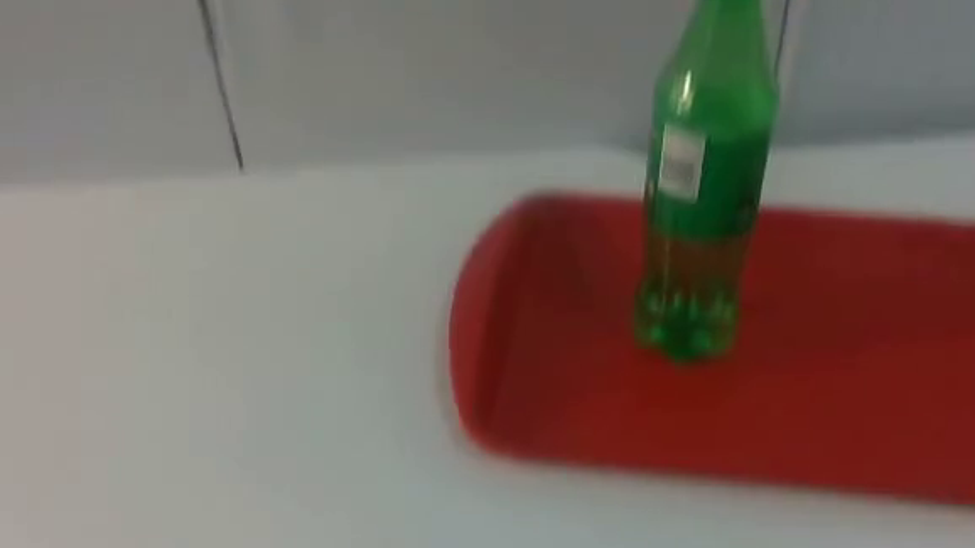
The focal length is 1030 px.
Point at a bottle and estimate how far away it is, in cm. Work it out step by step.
Pixel: (717, 95)
Opposite edges: (648, 172), (761, 183)
Size in pixels = √((761 − 648)² + (183 − 172)²) = 114 px
Real size ≈ 5.7 cm
Depth = focal length × real size ÷ size in pixels = 1030 × 5.7 ÷ 114 = 51.5 cm
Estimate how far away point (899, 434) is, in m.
0.563
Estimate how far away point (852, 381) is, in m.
0.593
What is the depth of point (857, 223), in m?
0.699
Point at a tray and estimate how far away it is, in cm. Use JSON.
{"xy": [904, 359], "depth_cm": 60.7}
